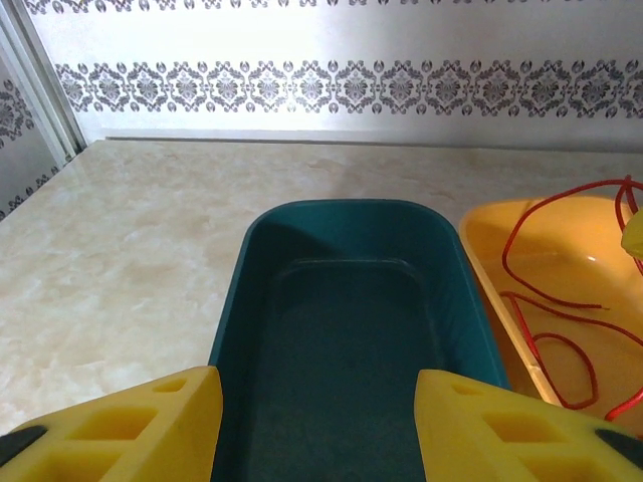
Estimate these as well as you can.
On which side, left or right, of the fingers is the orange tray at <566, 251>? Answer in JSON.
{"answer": "right"}
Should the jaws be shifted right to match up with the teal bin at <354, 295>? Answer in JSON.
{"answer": true}
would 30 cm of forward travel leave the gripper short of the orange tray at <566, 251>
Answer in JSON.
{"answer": false}
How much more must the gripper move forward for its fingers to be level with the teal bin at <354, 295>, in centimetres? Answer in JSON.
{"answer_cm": 21.7}
